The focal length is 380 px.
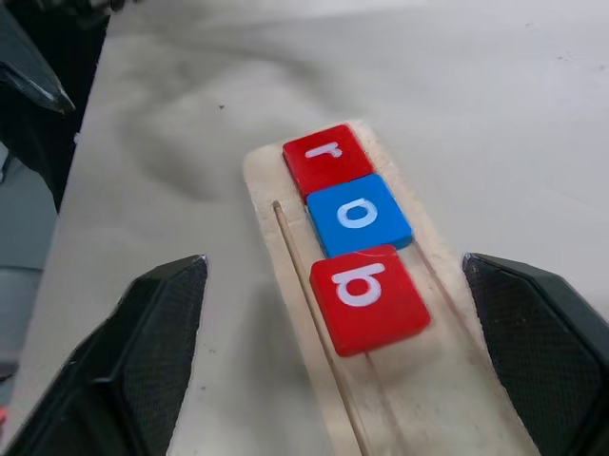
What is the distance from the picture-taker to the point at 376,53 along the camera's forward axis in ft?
0.699

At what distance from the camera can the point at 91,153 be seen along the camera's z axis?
0.194 meters

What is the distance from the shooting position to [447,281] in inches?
5.09

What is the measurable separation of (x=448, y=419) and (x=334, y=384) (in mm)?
33

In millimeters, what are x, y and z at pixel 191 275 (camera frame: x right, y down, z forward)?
(-26, 11, 89)

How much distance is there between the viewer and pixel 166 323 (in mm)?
73

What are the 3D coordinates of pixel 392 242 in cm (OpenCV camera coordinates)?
(3.1, 0.5, 12.9)

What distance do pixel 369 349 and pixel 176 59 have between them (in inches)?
8.17

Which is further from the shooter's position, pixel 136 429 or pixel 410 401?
pixel 410 401

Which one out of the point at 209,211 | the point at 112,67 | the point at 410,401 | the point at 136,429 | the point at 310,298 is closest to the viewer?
the point at 136,429

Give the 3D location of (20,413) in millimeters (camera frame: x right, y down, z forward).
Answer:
(-94, 63, 125)

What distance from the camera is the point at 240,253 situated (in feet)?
0.483

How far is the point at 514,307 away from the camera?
3.07 inches

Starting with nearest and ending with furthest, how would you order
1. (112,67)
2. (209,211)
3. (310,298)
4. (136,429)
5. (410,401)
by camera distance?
(136,429), (410,401), (310,298), (209,211), (112,67)

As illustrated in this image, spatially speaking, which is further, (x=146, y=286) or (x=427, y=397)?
(x=427, y=397)

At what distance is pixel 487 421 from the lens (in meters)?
0.105

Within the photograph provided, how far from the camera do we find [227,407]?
11.7 cm

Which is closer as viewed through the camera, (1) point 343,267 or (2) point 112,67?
(1) point 343,267

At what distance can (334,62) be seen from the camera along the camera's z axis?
21.1 centimetres

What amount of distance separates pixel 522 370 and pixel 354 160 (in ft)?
0.326

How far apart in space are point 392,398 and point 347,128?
109mm

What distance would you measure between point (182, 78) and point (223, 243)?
0.402 ft

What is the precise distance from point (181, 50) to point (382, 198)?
17.5 cm
